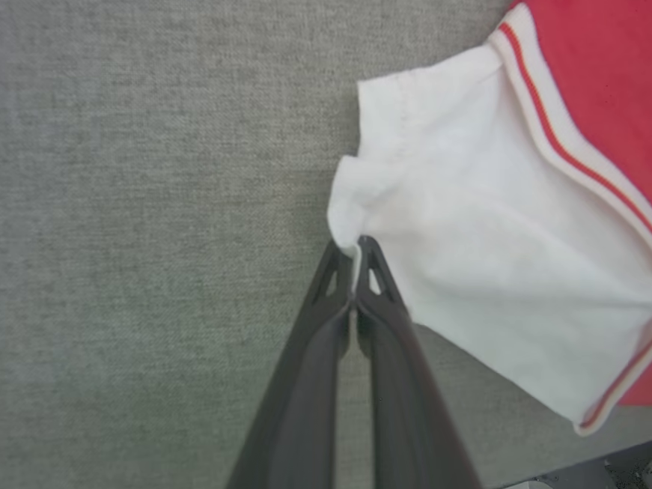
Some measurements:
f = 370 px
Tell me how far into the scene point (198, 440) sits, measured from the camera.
That's 12.1 cm.
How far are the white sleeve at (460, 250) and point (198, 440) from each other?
Estimated: 10.3 cm.
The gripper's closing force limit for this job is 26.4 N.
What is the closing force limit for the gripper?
The closing force limit is 26.4 N.
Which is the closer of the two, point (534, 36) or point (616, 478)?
That would be point (534, 36).
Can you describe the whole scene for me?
A dark two-fingered gripper reaches up from the bottom of the view and pinches the edge of a piece of white fabric. The white fabric joins a red section along a white band with a red stripe, and it looks like part of a garment. It all lies on a grey woven-looking surface, with a few dark and pale things partly visible past its edge in the bottom right corner.
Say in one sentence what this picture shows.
A gripper is holding the edge of a red and white garment on a grey surface.
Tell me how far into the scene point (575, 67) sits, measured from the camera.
Estimated at 11.9 cm.
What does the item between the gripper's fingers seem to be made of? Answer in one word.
Fabric
